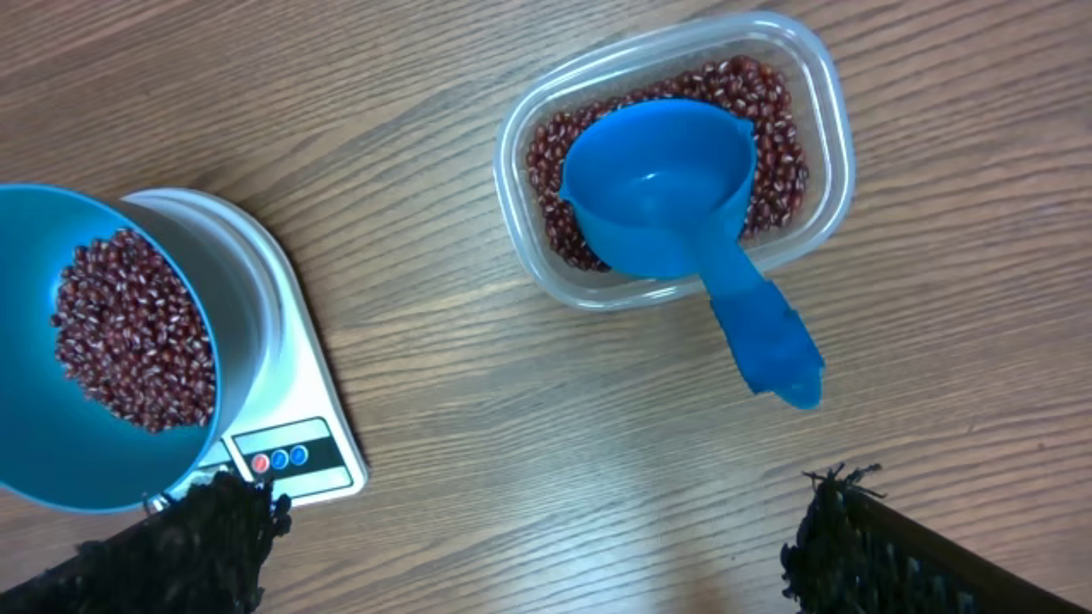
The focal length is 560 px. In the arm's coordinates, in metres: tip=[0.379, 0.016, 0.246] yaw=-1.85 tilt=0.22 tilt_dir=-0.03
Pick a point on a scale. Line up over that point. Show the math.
Scale: at (285, 444)
Where the gripper would land: (563, 300)
Gap right in the image ≈ -0.182 m
Gap up in the image ≈ -0.110 m
Image right, in the arm's axes = (cos(yaw), sin(yaw)) = (cos(-1.85), sin(-1.85)) = (-0.276, -0.961)
Image up, in the arm's axes = (-sin(yaw), cos(yaw)) = (0.961, -0.276)
Move = gap right × image right + gap up × image up = -0.182 × (-0.276, -0.961) + (-0.110) × (0.961, -0.276) = (-0.055, 0.205) m
Goal = tip + move = (0.379, 0.016) + (-0.055, 0.205) = (0.324, 0.221) m
Distance to move = √((-0.055)² + 0.205²) = 0.212 m
Lined up already (within 0.02 m)? 0.212 ≥ 0.02, so no
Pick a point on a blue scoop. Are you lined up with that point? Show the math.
Blue scoop: at (657, 171)
Where the gripper would land: (563, 300)
Gap right in the image ≈ 0.049 m
Gap up in the image ≈ 0.063 m
Image right, in the arm's axes = (cos(yaw), sin(yaw)) = (cos(-1.85), sin(-1.85)) = (-0.276, -0.961)
Image up, in the arm's axes = (-sin(yaw), cos(yaw)) = (0.961, -0.276)
Move = gap right × image right + gap up × image up = 0.049 × (-0.276, -0.961) + 0.063 × (0.961, -0.276) = (0.047, -0.064) m
Goal = tip + move = (0.379, 0.016) + (0.047, -0.064) = (0.426, -0.048) m
Distance to move = √(0.047² + (-0.064)²) = 0.079 m
Lined up (within 0.02 m)? 0.079 ≥ 0.02, so no
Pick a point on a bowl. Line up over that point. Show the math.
Bowl: at (89, 463)
Where the gripper would land: (563, 300)
Gap right in the image ≈ -0.266 m
Gap up in the image ≈ -0.098 m
Image right, in the arm's axes = (cos(yaw), sin(yaw)) = (cos(-1.85), sin(-1.85)) = (-0.276, -0.961)
Image up, in the arm's axes = (-sin(yaw), cos(yaw)) = (0.961, -0.276)
Move = gap right × image right + gap up × image up = -0.266 × (-0.276, -0.961) + (-0.098) × (0.961, -0.276) = (-0.021, 0.283) m
Goal = tip + move = (0.379, 0.016) + (-0.021, 0.283) = (0.358, 0.299) m
Distance to move = √((-0.021)² + 0.283²) = 0.284 m
Lined up already (within 0.02 m)? 0.284 ≥ 0.02, so no
